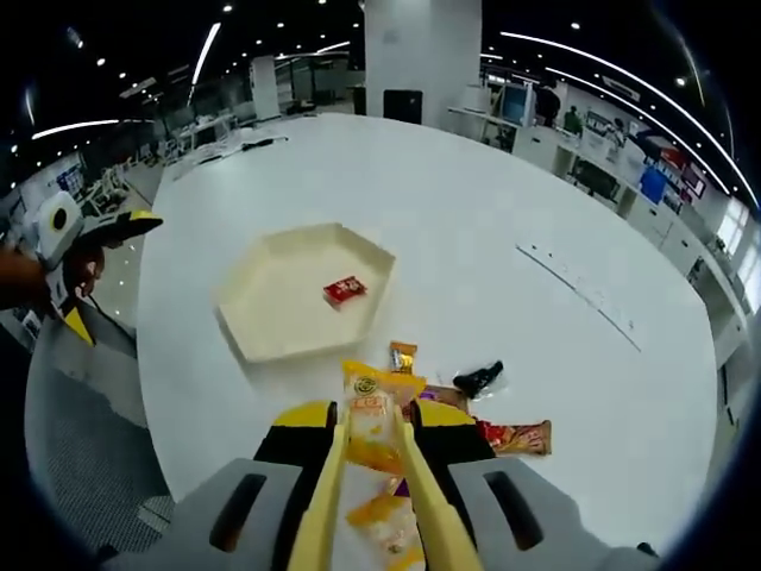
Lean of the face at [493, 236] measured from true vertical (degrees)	90
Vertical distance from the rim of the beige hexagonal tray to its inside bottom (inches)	1.0
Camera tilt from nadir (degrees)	43
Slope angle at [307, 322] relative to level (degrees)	1
